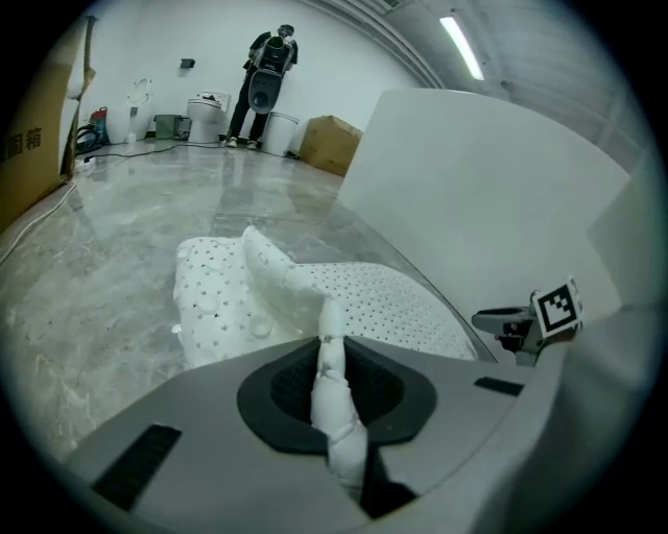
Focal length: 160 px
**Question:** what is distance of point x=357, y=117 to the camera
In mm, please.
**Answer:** Its depth is about 2107 millimetres.

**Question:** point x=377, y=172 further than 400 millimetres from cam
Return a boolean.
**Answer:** True

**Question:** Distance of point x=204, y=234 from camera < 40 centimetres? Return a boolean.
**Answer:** True

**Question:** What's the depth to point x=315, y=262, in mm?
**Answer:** 288 millimetres, roughly.

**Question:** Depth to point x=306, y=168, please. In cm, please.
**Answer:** The depth is 136.9 centimetres.

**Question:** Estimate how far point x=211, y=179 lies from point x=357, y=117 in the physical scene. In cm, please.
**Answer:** They're about 290.9 centimetres apart.

